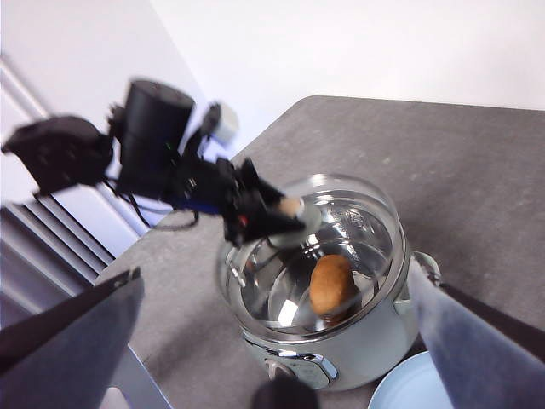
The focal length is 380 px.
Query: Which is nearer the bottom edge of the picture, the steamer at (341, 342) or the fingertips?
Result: The steamer at (341, 342) is nearer the bottom of the picture than the fingertips.
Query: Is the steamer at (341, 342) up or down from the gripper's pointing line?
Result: In gripper coordinates, the vertical direction toward the steamer at (341, 342) is down.
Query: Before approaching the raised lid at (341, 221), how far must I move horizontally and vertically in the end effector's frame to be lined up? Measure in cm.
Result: To line the gripper up with the raised lid at (341, 221) in its own frame, it should move 9.1cm to the right and 15.3cm down.
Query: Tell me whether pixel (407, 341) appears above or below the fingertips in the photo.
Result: In the photo, pixel (407, 341) is below the fingertips.
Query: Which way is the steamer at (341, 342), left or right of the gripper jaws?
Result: Right, no doubt.
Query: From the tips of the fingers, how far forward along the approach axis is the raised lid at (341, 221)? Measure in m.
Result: Roughly 0.391m.
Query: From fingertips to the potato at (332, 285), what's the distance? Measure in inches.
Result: It's 13.9in.
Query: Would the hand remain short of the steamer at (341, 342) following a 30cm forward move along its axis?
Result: No
